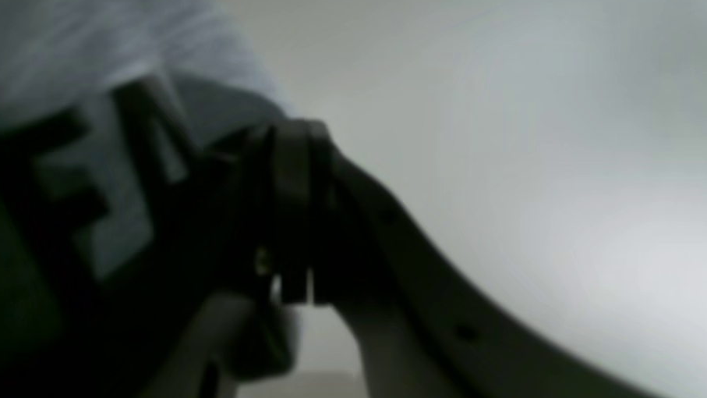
Operator: Work out how far the point at <539, 193> is from the camera's viewpoint.
Robot: The distance between the lens and the point at <539, 193> is 140 millimeters.
Operator: How far into the scene is the point at <372, 29>, counting from the camera?
Robot: The camera is separated from the point at <372, 29> by 121 millimeters.
Operator: How far does the camera sit from the point at <593, 177>?
Robot: Relative to the camera, the point at <593, 177> sits at a depth of 141 millimeters.
